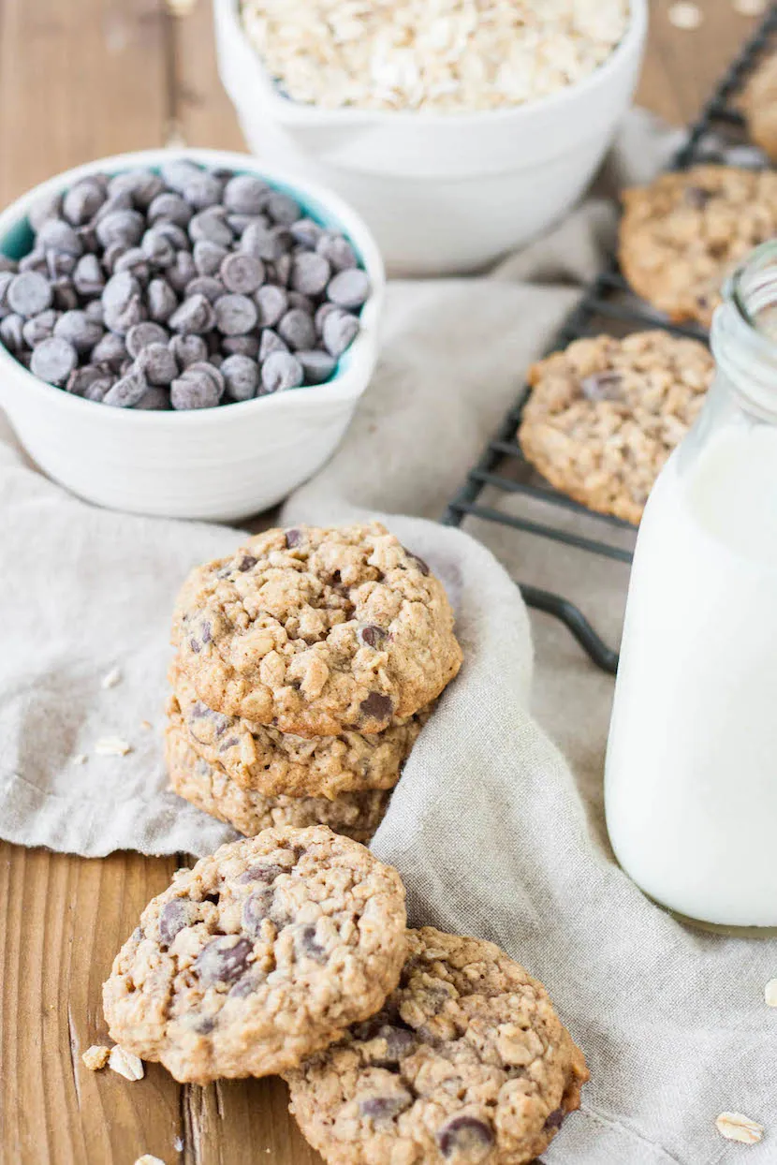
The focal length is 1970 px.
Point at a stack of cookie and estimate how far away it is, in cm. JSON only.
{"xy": [305, 677], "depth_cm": 48.7}
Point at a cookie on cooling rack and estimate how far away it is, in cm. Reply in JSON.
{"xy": [611, 416], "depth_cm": 58.8}
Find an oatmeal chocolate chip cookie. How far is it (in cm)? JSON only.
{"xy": [258, 956], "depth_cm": 45.4}
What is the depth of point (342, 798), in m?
0.514
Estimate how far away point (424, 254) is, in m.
0.669
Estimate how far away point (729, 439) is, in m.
0.451
